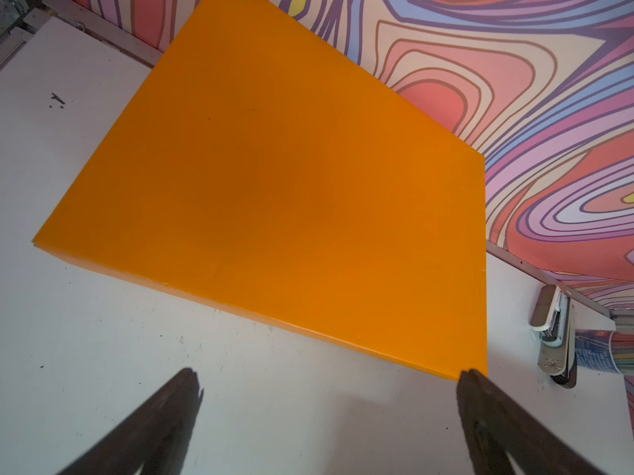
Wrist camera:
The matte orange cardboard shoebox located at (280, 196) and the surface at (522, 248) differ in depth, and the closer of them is the matte orange cardboard shoebox located at (280, 196).
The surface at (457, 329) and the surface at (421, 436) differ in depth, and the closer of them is the surface at (457, 329).
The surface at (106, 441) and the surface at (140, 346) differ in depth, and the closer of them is the surface at (106, 441).
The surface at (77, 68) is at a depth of 27 centimeters.
